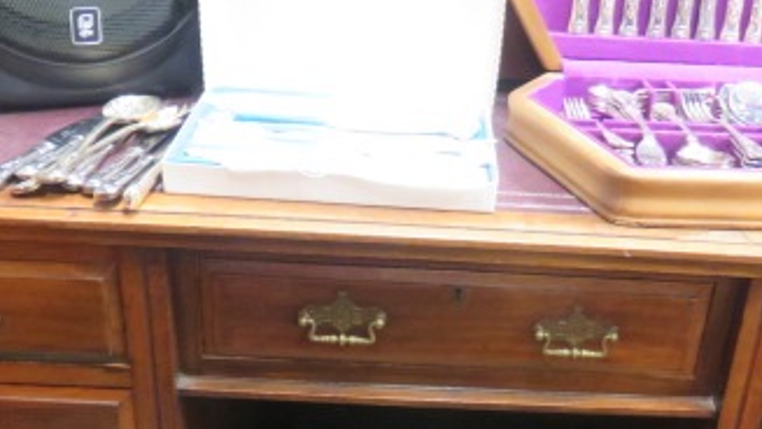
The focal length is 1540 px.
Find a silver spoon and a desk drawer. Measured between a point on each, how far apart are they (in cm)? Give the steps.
Silver spoon: pixel (108, 122), depth ~ 156.9 cm
Desk drawer: pixel (455, 322), depth ~ 150.5 cm
Difference across the image ~ 41.2 cm
Depth difference = 156.9 - 150.5 = 6.4 cm
Straight-line distance = sqrt(difference across the image**2 + depth difference**2) = sqrt(41.2**2 + 6.4**2) = 41.7 cm
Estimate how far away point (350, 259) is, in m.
1.48
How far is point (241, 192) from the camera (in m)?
1.46
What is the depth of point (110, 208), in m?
1.42
